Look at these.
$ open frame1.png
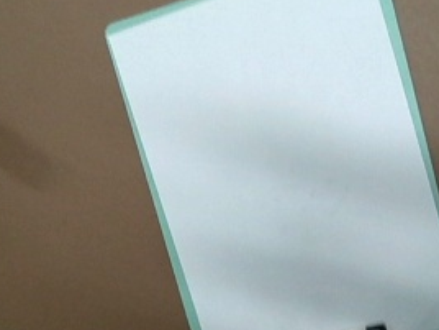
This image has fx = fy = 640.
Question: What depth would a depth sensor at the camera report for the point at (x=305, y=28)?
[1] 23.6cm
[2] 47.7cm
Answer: 2

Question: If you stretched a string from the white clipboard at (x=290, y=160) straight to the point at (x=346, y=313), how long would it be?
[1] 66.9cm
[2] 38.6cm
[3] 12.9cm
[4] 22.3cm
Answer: 3

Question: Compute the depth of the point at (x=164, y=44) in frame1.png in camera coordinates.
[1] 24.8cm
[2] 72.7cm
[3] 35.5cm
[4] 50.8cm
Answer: 4

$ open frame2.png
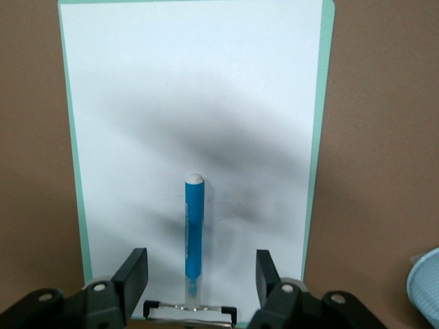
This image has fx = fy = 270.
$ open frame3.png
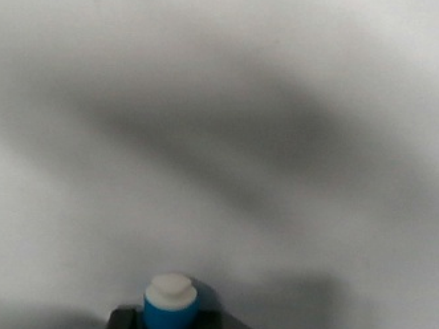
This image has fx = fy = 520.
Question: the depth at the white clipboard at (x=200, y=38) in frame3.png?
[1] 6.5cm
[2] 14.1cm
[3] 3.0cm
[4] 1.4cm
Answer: 2

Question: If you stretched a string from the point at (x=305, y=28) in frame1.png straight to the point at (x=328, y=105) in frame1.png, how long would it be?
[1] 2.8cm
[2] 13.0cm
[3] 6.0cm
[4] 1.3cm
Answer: 3

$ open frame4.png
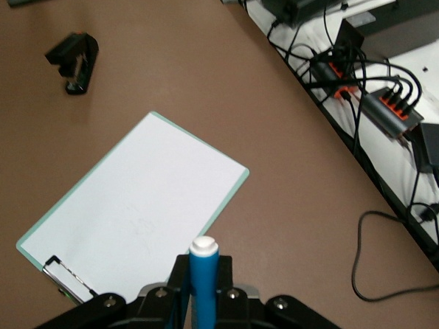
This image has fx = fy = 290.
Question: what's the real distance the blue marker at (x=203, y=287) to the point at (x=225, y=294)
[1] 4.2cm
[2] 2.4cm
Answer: 1

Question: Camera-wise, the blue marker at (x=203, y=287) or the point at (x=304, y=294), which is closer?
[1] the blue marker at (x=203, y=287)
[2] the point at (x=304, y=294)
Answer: 1

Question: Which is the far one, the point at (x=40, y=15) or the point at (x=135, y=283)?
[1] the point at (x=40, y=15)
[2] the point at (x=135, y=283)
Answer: 1

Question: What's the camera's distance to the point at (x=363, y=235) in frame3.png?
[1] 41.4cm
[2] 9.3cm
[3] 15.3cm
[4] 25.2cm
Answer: 3

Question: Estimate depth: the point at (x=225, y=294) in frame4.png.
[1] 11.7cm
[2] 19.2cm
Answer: 1

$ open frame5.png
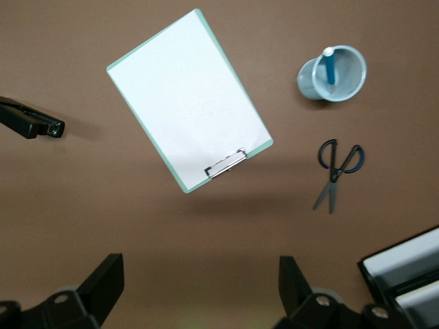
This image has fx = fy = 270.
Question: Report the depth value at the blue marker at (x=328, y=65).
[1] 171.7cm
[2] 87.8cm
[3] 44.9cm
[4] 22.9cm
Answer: 3

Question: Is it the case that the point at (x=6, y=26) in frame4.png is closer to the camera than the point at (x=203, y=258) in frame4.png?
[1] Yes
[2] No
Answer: 2

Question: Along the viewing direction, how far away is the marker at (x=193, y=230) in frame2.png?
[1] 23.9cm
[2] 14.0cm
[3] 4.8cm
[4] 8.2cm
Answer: 1

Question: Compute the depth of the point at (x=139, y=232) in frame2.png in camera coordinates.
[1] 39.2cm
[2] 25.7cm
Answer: 2

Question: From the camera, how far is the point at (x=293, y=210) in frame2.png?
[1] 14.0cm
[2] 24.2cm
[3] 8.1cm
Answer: 2

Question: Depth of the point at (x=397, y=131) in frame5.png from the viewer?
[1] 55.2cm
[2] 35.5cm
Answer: 1

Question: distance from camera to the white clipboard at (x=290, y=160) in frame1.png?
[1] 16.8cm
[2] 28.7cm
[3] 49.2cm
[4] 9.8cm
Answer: 3

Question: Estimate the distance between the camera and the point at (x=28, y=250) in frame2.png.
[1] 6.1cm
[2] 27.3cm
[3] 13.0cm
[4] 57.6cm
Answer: 2

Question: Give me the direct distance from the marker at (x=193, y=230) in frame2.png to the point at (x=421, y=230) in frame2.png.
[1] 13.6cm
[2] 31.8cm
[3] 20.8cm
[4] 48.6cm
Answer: 3

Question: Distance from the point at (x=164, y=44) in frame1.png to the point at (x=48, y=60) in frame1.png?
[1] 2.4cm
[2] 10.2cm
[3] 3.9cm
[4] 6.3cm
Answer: 2

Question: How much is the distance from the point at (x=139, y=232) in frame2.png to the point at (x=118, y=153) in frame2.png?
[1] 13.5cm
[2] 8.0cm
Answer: 2

